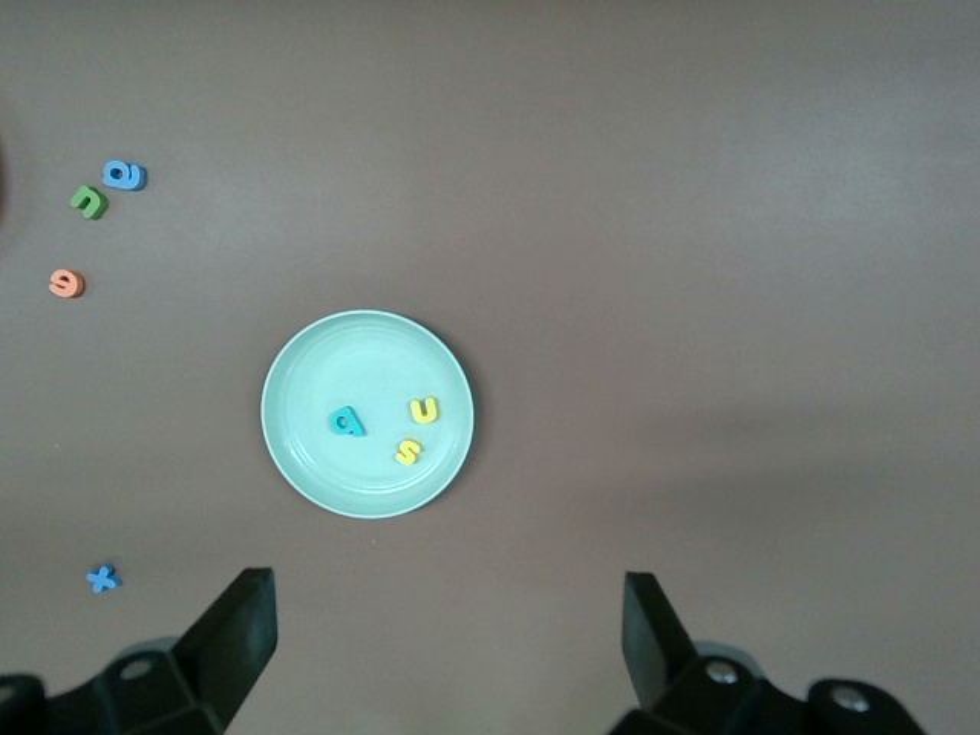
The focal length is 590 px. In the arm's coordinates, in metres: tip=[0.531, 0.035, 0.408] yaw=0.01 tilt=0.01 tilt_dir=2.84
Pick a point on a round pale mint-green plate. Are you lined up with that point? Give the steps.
Round pale mint-green plate: at (372, 363)
Spot straight below the gripper: (484, 384)
Offset right in the image ≈ -0.105 m
Offset up in the image ≈ 0.021 m
Image right, in the arm's axes = (cos(yaw), sin(yaw)) = (cos(0.01), sin(0.01)) = (1.000, 0.010)
Image up, in the arm's axes = (-sin(yaw), cos(yaw)) = (-0.010, 1.000)
Move = offset right * image right + offset up * image up = -0.105 * (1.000, 0.010) + 0.021 * (-0.010, 1.000) = (-0.105, 0.020) m
Goal = tip + move = (0.531, 0.035) + (-0.105, 0.020) = (0.426, 0.055) m
Distance to move = sqrt((-0.105)^2 + 0.020^2) = 0.107 m
Lined up (within 0.02 m)? 0.107 >= 0.02, so no
